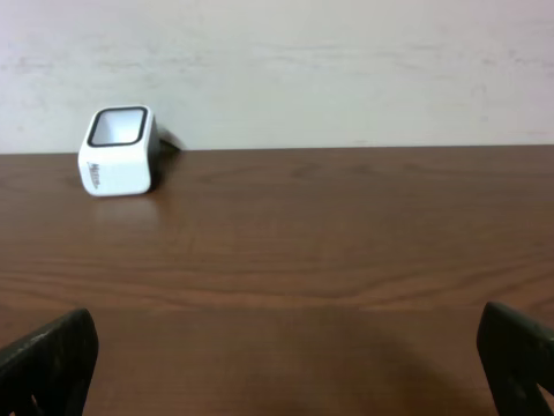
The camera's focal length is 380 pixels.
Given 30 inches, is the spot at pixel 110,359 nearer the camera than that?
Yep.
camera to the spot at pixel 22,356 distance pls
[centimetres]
About 7.0 centimetres from the camera.
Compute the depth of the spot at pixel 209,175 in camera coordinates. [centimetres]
The spot at pixel 209,175 sits about 54.3 centimetres away.
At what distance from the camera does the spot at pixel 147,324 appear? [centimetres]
The depth is 30.8 centimetres.
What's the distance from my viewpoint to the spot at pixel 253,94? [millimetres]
574 millimetres from the camera.
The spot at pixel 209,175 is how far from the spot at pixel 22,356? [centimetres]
That's roughly 48.2 centimetres.
